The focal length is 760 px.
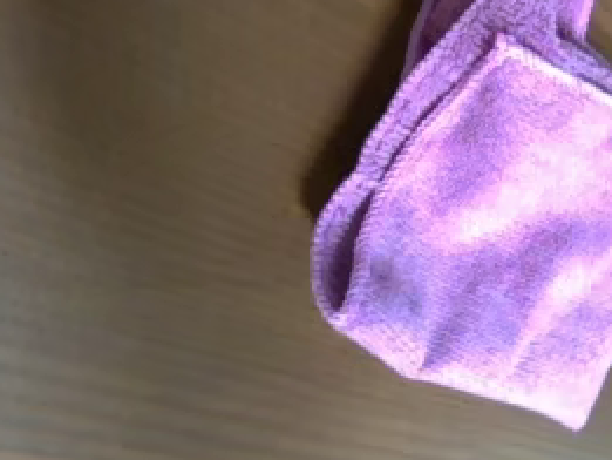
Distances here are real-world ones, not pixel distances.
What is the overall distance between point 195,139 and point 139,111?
0.058 ft

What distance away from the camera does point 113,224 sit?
0.733ft

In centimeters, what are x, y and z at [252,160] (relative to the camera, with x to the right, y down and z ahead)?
(-1.5, -2.1, 23.8)

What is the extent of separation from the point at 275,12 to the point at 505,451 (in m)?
0.208

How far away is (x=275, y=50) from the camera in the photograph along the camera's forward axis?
233mm

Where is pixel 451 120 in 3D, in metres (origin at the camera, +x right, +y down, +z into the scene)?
(0.043, -0.032, 0.219)

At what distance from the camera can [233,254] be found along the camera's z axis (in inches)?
9.54

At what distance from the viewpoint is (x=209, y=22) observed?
22.3 centimetres

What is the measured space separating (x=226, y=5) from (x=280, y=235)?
0.235ft

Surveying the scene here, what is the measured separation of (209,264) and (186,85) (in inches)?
2.11

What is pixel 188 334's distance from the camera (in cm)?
24.1

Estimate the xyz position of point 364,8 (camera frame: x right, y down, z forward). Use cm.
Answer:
(1.9, -7.1, 24.4)

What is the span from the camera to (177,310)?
9.37 inches

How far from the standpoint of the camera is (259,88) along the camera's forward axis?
234mm

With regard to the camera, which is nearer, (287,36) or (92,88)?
(92,88)

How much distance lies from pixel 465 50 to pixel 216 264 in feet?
0.323

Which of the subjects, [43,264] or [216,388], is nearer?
[43,264]

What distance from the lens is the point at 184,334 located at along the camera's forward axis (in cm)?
24.0

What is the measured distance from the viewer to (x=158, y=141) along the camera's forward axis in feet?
0.735

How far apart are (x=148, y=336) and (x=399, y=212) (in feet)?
0.272
